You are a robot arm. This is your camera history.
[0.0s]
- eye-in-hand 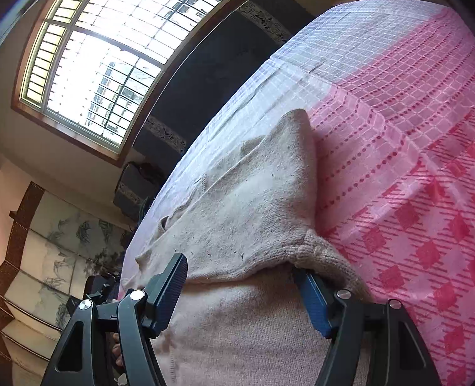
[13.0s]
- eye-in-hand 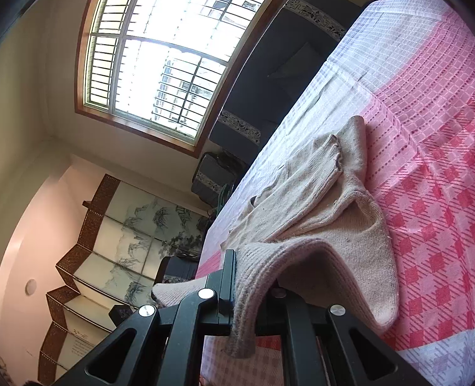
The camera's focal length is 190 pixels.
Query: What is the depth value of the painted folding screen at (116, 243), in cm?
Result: The camera is 192.2 cm from the painted folding screen at (116, 243).
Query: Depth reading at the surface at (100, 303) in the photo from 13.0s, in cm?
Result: Maybe 155.9 cm.
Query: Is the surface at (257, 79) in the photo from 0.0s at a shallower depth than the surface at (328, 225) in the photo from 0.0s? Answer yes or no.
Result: No.
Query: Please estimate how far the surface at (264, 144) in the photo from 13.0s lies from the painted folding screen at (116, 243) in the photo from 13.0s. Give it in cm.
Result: ~198.2 cm
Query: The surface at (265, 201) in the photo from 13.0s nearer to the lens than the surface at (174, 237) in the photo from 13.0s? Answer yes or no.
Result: Yes.
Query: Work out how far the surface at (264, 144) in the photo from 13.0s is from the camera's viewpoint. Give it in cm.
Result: Its depth is about 147.1 cm.
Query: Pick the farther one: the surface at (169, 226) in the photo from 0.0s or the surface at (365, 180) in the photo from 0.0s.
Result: The surface at (169, 226) in the photo from 0.0s is farther.
